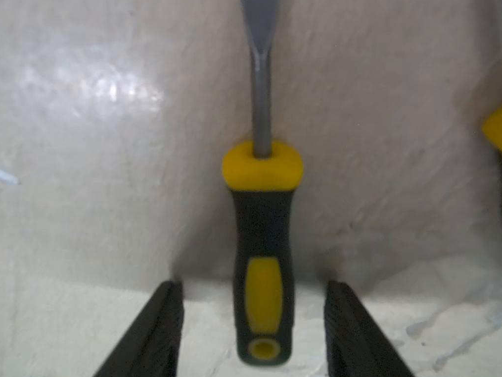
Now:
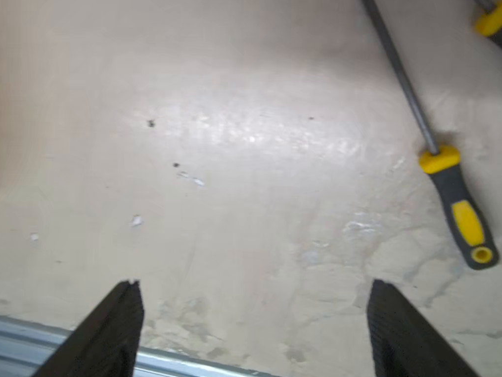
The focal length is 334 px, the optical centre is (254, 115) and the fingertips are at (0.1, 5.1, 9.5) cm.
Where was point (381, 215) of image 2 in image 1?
[387, 235]
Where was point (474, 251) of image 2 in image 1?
out of view
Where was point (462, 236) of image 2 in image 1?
out of view
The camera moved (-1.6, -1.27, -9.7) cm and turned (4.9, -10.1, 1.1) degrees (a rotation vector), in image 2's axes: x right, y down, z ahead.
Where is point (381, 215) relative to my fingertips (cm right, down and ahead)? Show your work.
Same point in image 1: (387, 235)
Lens distortion: small
With the camera's turn undone = (387, 235) rotated by (-4.9, 10.1, -1.1) degrees = (471, 278)
Parallax in x = 471 - 381 = 90 px
Pixels from centre = 471 - 254 = 217 px
Depth = (focal length * move right - pixels from centre * move ahead) / parallax = (334 * (-1.6) - 217 * (-9.7)) / 90 = (-534.4 - (-2104.9)) / 90 = 1570.5 / 90 = 17.4 cm
Right of the camera ≈ 6.7 cm
Down from the camera ≈ 4.8 cm
Offset = (right, down, depth) - fingertips = (6.7, 4.8, 17.4) - (0.1, 5.1, 9.5) = (6.6, -0.3, 7.9) cm
Is that point where the fingertips would close? no
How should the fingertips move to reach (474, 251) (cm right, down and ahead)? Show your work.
Same point in image 1: out of view, so can't triangulate
Depth by eye ≈ 15.7 cm
Right of the camera ≈ 10.4 cm
Down from the camera ≈ 6.0 cm
Offset = (right, down, depth) - fingertips = (10.4, 6.0, 15.7) - (0.1, 5.1, 9.5) = (10.3, 0.9, 6.2) cm
Is that point where the fingertips would close? no
